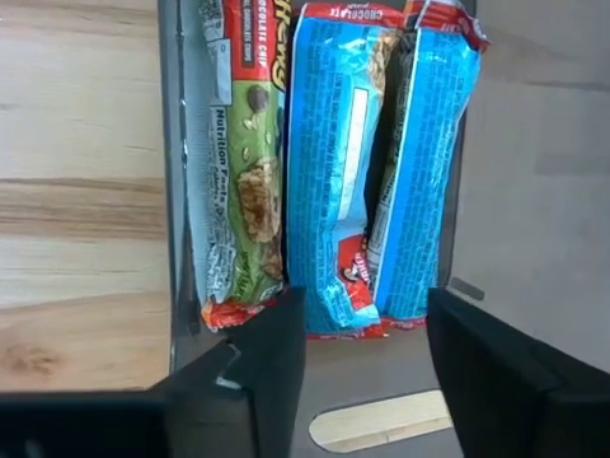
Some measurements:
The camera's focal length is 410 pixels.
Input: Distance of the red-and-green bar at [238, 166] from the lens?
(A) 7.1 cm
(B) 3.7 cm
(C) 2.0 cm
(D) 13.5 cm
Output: D
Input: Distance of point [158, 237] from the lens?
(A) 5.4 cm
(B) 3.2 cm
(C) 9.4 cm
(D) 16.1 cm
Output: D
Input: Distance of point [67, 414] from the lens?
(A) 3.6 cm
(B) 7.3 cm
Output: A
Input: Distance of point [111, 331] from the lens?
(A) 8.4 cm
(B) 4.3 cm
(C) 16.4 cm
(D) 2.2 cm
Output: C
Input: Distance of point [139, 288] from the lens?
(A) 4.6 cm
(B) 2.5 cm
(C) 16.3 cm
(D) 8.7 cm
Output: C
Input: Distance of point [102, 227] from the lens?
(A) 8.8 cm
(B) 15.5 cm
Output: B
